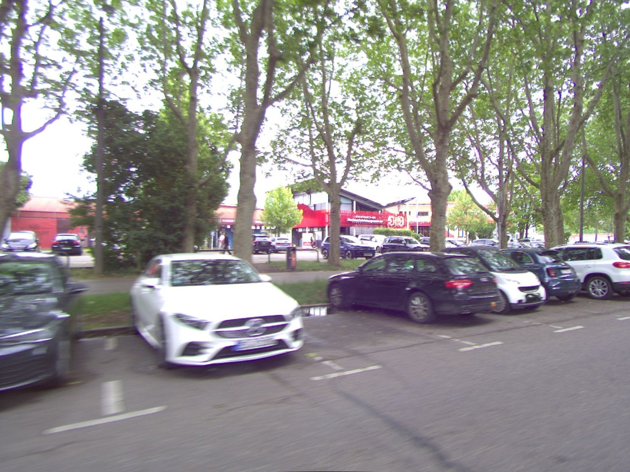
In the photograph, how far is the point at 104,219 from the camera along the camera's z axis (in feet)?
50.8

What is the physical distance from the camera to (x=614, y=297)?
1087cm

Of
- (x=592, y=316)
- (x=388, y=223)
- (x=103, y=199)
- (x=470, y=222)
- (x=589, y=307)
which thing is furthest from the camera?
(x=470, y=222)

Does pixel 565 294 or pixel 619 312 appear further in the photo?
pixel 565 294

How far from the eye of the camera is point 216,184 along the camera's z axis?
17.5 m

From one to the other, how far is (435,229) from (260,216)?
96.3 feet

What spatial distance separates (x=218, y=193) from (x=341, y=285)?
31.2ft

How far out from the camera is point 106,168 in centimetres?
1581

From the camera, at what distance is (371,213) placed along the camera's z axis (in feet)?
162

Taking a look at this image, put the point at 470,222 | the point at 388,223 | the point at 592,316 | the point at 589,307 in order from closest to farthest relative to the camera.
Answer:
1. the point at 592,316
2. the point at 589,307
3. the point at 388,223
4. the point at 470,222

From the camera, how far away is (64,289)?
5001mm

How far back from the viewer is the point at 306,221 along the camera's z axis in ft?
164

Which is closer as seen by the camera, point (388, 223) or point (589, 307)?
point (589, 307)

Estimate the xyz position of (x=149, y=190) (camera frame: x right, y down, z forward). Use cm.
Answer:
(-661, -173, 1580)

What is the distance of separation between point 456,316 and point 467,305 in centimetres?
106

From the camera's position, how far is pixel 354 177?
80.7ft

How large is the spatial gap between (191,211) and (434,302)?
1150cm

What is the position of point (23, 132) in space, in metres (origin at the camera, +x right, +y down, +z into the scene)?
(-10.74, -3.68, 14.72)

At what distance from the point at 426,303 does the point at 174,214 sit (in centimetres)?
1192

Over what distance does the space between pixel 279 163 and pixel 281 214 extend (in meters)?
14.5

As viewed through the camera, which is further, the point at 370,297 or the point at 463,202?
the point at 463,202

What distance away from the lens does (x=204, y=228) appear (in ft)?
54.1

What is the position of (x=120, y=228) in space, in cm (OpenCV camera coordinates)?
(-712, -28, 1449)
